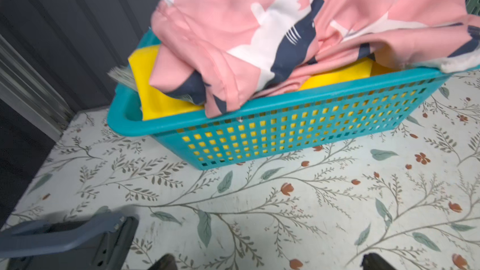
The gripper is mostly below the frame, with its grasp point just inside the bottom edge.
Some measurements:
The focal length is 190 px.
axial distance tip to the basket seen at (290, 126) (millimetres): 128
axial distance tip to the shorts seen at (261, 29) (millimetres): 109
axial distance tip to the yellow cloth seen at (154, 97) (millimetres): 109
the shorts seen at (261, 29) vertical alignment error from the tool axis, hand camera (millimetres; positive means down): -102
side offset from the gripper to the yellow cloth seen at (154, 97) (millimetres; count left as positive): 100
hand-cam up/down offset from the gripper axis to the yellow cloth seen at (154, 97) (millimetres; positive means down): -54
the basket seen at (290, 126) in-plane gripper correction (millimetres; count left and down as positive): -24, -22
